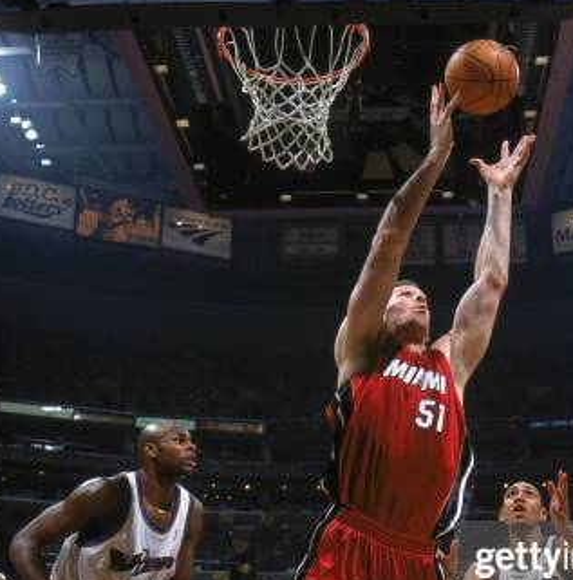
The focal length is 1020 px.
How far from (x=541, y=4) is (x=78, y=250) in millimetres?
32164

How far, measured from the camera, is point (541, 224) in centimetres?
3166

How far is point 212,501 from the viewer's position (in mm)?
37803

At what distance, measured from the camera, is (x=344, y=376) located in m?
3.74

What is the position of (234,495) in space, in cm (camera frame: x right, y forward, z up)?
(-197, 3801, -773)

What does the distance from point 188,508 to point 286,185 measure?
5.09 metres

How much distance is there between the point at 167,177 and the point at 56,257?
28.5 feet

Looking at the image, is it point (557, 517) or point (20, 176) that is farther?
point (20, 176)

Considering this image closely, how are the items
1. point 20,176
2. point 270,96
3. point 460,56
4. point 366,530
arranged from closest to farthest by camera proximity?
point 366,530 → point 460,56 → point 270,96 → point 20,176

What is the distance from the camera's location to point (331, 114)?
28.9 feet

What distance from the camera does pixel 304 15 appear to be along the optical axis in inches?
217

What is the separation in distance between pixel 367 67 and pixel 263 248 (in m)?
28.2

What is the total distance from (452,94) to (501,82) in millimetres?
295

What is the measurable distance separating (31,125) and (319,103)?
62.8 feet

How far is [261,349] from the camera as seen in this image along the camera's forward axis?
1564 inches

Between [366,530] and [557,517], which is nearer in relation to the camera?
[366,530]

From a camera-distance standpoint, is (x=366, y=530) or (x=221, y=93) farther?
(x=221, y=93)

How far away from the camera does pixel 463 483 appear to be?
3768 mm

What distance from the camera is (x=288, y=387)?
39262 mm

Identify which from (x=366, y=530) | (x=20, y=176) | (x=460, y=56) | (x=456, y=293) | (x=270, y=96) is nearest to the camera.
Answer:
(x=366, y=530)

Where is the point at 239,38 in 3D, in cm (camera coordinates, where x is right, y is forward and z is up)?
(-39, 914, 216)

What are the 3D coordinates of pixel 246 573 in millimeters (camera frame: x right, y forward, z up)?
(-1352, 33728, -9521)

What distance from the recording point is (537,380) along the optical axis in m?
37.5
